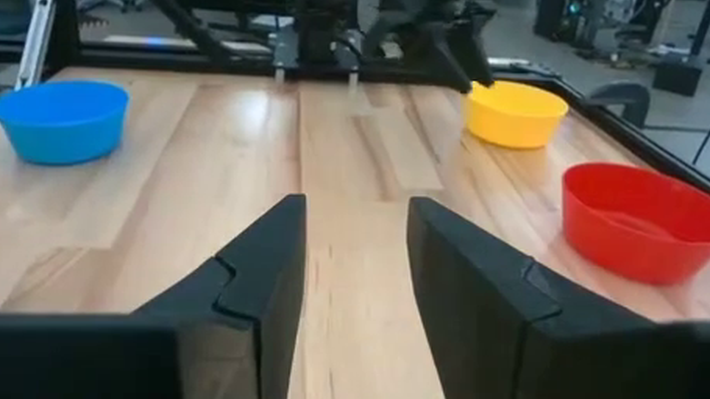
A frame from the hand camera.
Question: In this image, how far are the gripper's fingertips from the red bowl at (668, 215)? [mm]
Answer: 421 millimeters

